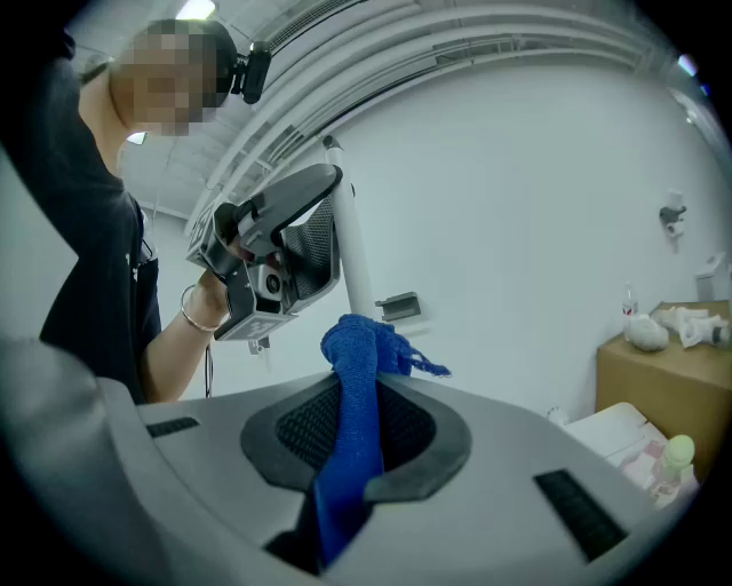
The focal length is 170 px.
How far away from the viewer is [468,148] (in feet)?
2.240

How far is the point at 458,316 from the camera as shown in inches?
26.27

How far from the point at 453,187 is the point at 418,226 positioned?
0.270 metres

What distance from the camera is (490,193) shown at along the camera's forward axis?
0.632 metres

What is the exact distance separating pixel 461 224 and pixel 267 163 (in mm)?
1726

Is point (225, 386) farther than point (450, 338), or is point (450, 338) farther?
point (225, 386)

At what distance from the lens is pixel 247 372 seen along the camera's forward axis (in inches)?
54.57

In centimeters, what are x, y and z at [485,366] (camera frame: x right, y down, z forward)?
(50.6, 32.1, 58.8)

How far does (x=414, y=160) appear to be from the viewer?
2.701 feet

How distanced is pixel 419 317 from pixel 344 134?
1.467 metres

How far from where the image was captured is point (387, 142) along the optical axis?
3.014 ft

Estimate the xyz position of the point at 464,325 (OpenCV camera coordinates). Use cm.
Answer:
(42.6, 15.3, 64.9)

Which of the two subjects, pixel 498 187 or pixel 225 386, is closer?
pixel 498 187

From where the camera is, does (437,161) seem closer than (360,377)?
No

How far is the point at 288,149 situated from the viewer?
127.0 cm

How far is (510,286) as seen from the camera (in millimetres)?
574

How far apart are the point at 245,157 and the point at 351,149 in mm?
974

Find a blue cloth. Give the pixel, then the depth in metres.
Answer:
(351,395), 0.092 metres

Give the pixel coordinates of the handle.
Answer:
(347, 246)
